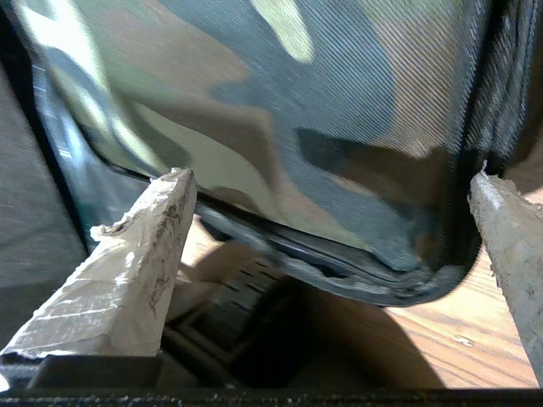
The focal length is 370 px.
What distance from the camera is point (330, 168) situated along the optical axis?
0.553ft

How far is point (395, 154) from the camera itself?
0.142 metres

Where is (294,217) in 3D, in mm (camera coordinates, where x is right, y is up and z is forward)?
(14, -8, 210)

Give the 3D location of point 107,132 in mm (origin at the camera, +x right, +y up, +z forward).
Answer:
(-121, 53, 282)

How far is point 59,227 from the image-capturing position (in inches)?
28.66

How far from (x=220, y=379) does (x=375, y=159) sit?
28.9cm

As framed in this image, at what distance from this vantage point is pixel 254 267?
47.5cm

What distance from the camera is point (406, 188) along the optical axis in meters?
0.148

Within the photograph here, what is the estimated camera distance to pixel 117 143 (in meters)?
0.283

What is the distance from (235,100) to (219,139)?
0.033 meters

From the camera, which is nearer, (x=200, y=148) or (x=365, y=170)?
(x=365, y=170)

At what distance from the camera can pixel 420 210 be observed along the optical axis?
0.149 metres

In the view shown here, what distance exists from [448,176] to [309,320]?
1.233ft

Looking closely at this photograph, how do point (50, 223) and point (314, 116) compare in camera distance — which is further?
point (50, 223)

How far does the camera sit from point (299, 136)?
0.169 m

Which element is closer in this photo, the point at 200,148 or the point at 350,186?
the point at 350,186

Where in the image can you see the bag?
(279, 85)

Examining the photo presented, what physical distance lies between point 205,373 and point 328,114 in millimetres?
302
